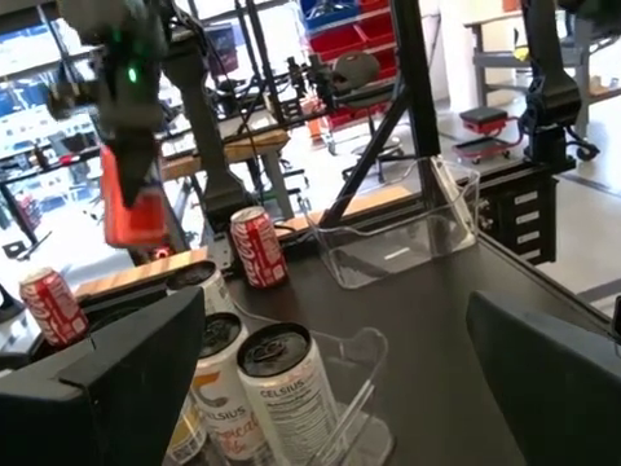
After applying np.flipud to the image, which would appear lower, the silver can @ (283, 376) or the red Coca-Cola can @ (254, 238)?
The red Coca-Cola can.
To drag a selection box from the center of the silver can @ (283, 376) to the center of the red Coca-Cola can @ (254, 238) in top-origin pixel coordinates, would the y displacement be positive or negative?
Negative.
